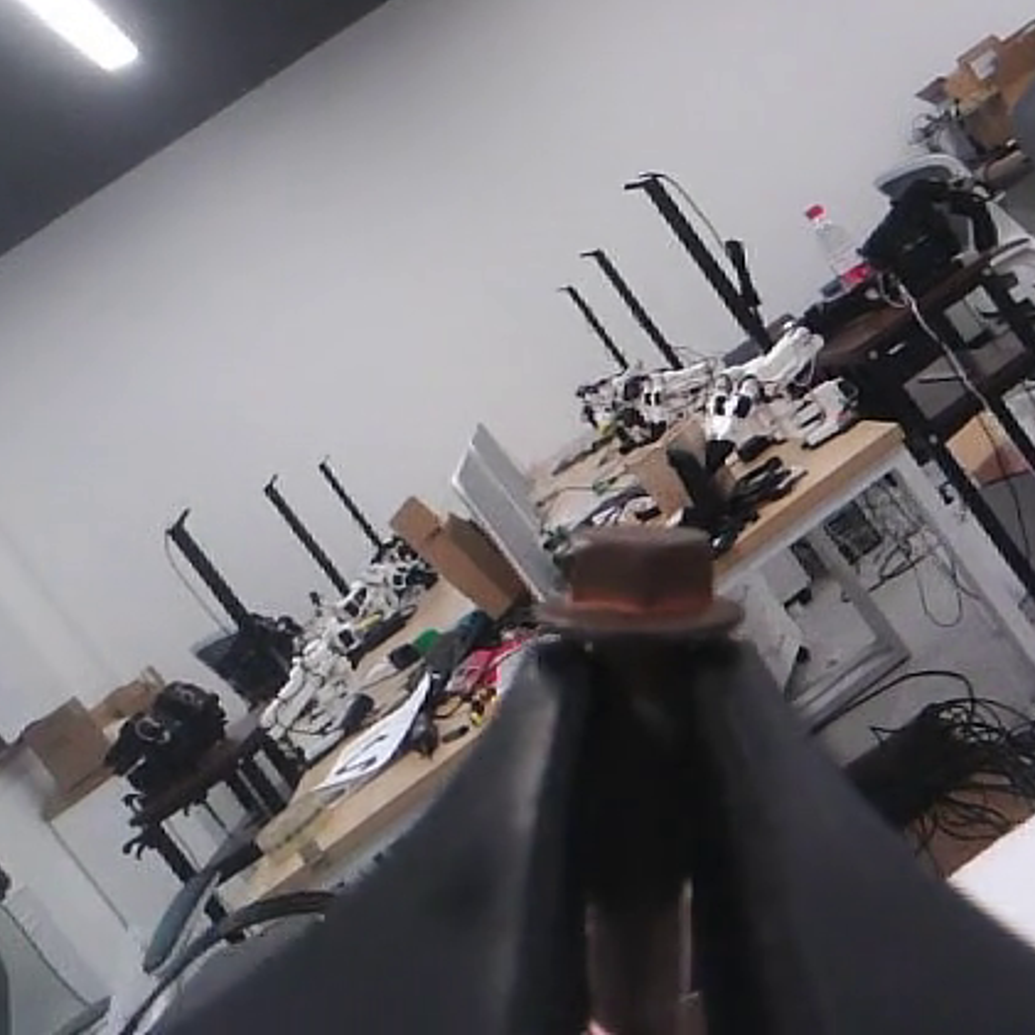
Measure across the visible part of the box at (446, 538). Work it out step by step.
Real size ≈ 28.3 cm
Endpoints: (407, 499), (513, 605)
Size in the image = √((513 - 407)² + (605 - 499)²) = 150 px
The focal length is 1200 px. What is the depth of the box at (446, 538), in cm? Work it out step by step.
Distance from the camera = focal length × real size / size in the image = 1200 × 28.3 / 150 = 226.4 cm
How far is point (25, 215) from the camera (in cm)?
519.8
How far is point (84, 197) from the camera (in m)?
5.21
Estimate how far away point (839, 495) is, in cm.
183.7
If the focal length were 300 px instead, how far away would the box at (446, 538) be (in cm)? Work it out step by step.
Distance from the camera = focal length × real size / size in the image = 300 × 28.3 / 150 = 56.6 cm
